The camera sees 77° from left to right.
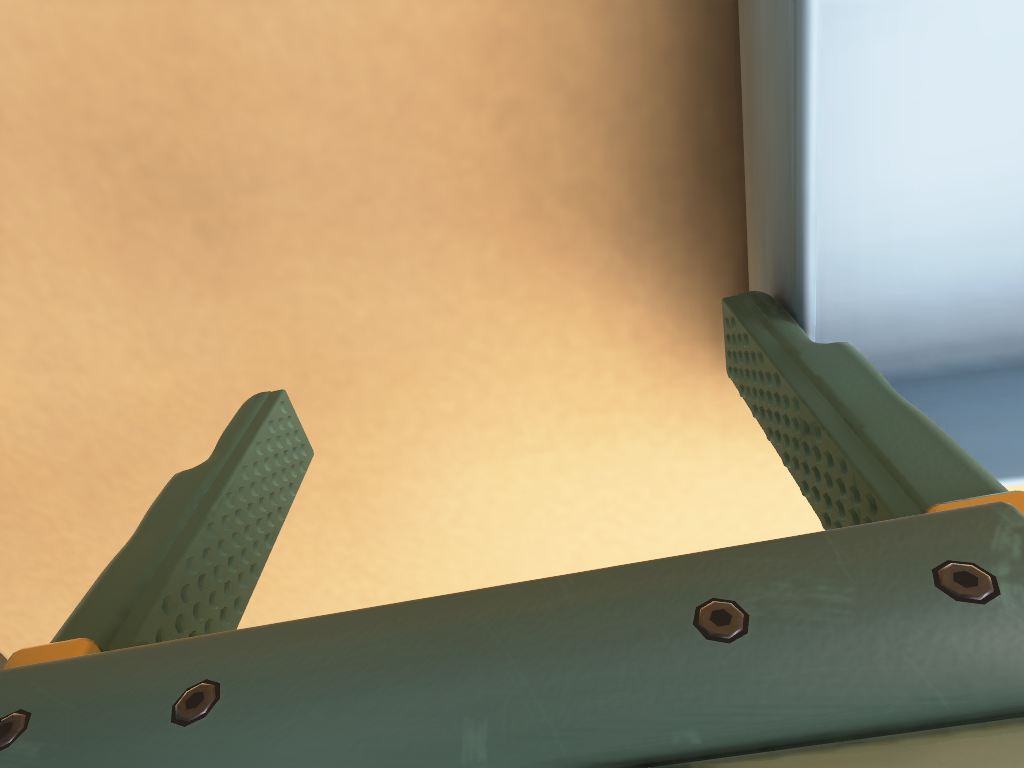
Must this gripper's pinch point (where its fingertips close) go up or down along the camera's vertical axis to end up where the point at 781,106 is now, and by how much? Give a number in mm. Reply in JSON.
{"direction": "up", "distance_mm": 49}

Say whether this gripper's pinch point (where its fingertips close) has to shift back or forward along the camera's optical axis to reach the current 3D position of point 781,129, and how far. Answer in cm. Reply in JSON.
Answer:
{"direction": "back", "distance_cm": 3.5}

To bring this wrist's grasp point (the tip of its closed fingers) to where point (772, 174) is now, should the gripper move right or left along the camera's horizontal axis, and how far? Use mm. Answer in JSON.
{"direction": "right", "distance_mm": 54}

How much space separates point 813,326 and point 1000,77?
76 millimetres

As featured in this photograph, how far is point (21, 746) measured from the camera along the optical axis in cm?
6.2

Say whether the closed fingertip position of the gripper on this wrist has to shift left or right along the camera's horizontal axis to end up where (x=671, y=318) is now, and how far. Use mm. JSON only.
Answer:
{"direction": "right", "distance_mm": 48}

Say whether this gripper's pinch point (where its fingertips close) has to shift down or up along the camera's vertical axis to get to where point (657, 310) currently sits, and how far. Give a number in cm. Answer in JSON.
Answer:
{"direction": "up", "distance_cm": 2.0}

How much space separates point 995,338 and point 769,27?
113mm

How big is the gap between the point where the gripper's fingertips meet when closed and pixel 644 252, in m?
0.057

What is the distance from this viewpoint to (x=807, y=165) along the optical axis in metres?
0.109

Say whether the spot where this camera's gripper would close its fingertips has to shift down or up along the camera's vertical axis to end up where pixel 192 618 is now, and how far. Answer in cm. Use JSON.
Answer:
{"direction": "down", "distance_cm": 3.9}

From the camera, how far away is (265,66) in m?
0.160

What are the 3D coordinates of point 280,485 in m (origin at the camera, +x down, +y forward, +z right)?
(0.023, 0.141, -0.051)

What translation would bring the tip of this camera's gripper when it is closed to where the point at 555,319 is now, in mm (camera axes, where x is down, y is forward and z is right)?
(-18, 36, 15)

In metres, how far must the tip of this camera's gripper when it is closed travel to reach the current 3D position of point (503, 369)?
0.046

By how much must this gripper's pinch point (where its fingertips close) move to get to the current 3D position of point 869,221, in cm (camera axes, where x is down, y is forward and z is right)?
(-3.9, 0.6, 9.0)

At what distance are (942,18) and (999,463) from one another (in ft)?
0.319

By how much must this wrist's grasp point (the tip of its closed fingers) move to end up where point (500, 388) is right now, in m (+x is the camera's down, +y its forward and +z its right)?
(0.002, 0.050, -0.002)

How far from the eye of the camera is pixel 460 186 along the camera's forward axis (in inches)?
6.72

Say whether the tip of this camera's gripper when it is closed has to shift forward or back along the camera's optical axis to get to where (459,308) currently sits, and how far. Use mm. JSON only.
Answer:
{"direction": "forward", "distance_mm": 36}
